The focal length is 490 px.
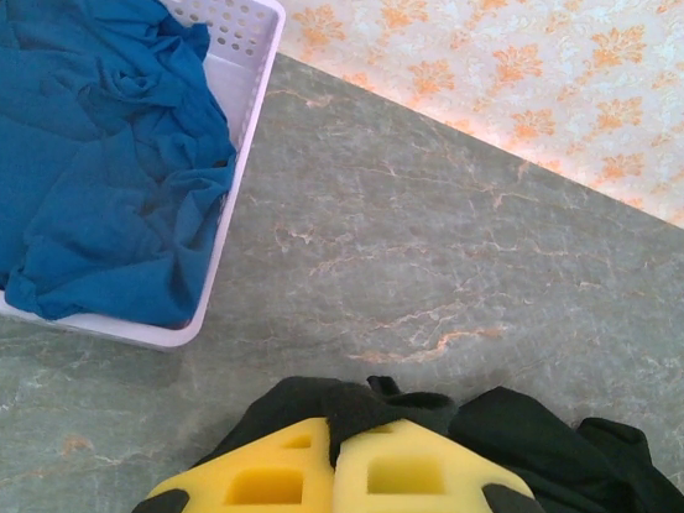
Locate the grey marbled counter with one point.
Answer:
(459, 262)

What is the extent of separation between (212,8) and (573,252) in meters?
0.483

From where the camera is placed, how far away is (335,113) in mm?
537

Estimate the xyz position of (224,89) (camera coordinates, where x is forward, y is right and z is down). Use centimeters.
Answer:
(48.5, -11.9, -16.9)

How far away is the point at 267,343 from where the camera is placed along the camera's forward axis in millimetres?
405

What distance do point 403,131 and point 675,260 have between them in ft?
1.368

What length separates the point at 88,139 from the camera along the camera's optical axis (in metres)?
0.370

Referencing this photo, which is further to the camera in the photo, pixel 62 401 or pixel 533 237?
pixel 533 237

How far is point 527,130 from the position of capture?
0.610 metres

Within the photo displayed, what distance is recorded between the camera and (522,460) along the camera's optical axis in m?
0.400

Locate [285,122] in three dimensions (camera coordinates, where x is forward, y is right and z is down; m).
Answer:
(0.504, -0.060, -0.139)

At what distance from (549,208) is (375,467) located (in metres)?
0.599

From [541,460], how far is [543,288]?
20.6 cm

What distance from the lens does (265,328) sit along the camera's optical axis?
409mm

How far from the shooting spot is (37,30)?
40.2 centimetres

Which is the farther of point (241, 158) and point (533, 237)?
point (533, 237)

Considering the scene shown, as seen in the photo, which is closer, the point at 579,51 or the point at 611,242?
the point at 579,51

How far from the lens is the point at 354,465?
0.228ft
